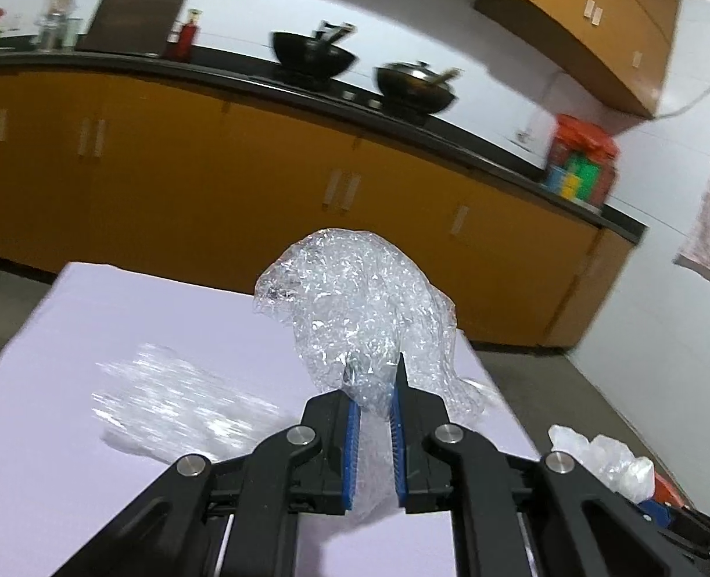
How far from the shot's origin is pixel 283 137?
90.8 cm

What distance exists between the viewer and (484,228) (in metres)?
1.194

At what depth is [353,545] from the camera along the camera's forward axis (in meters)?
0.215

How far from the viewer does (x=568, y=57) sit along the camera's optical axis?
1264mm

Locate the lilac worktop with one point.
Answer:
[58, 450]

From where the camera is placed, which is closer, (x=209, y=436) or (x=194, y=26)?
(x=209, y=436)

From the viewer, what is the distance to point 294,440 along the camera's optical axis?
0.076 m

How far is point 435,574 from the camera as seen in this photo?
20.3 centimetres

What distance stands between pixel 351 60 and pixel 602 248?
1353 mm

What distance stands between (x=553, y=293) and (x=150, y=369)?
1.594 m

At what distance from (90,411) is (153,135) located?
0.854 metres

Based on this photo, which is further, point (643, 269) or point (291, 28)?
point (643, 269)

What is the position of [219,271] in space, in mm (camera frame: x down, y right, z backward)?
(-50, -425, -1069)

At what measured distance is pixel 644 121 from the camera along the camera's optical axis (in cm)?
136.1

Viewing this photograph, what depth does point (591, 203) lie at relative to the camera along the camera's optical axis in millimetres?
1627

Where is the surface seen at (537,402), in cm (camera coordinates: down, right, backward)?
(48.8, 75.4, -130.7)

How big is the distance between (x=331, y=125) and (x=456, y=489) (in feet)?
3.248

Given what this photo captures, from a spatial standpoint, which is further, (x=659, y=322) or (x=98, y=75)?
(x=659, y=322)
